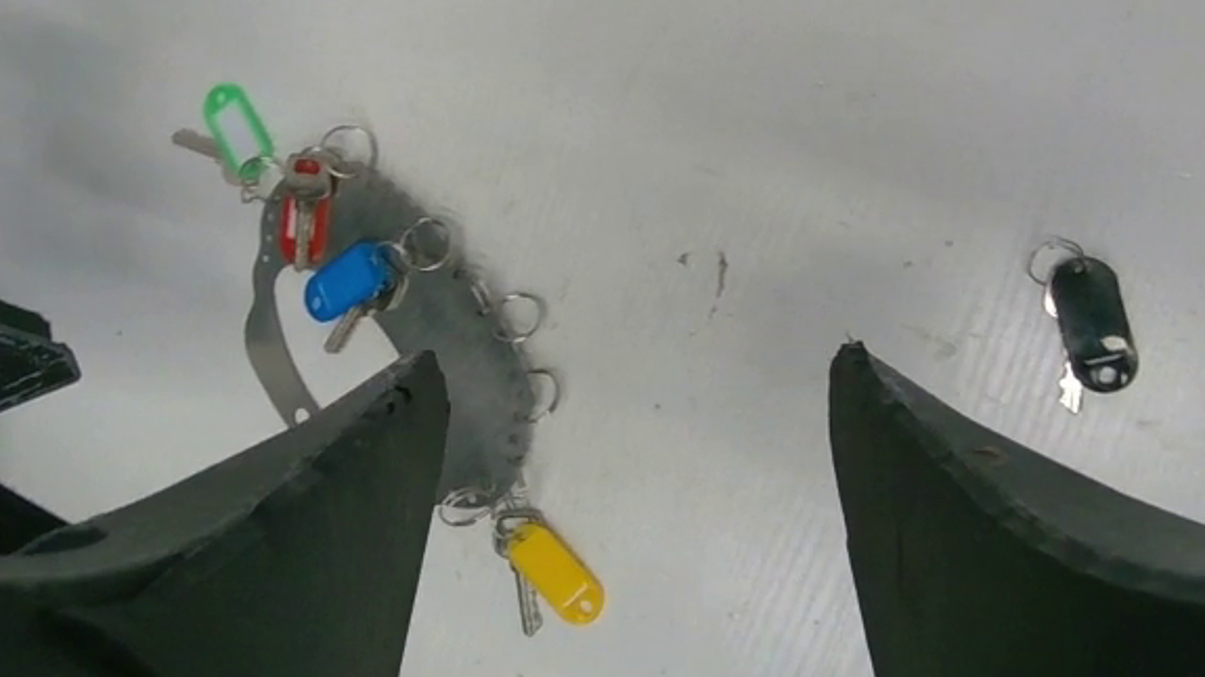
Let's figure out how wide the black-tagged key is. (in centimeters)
~2.2 centimeters
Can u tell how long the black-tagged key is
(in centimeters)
~4.8 centimeters
